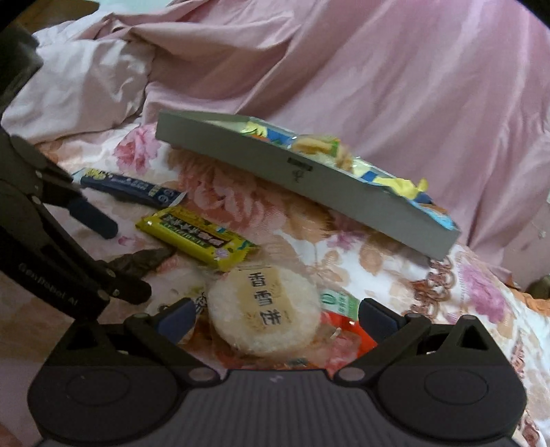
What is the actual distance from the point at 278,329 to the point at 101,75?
17.06 inches

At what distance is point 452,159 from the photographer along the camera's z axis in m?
0.44

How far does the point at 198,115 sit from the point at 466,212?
611 mm

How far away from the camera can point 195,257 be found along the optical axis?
206 mm

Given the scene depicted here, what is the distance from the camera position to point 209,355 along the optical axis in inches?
5.58

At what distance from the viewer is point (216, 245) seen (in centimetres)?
21.0

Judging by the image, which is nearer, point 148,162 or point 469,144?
point 148,162

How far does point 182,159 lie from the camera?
11.51 inches

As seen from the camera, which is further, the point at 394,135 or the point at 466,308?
the point at 394,135

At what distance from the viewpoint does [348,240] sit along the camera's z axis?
0.818 ft

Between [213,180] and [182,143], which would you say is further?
[213,180]

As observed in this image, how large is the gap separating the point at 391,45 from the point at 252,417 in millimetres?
640

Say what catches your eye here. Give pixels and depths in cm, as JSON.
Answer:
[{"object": "rice cracker", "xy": [265, 309], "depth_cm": 14.7}]

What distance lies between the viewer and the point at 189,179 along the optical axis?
286 mm

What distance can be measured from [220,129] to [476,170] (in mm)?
578

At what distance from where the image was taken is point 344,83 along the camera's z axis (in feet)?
1.52

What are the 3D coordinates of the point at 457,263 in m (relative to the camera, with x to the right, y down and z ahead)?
(0.208, 0.027, 0.240)

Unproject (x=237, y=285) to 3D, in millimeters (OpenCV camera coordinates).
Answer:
(-26, 30, 162)
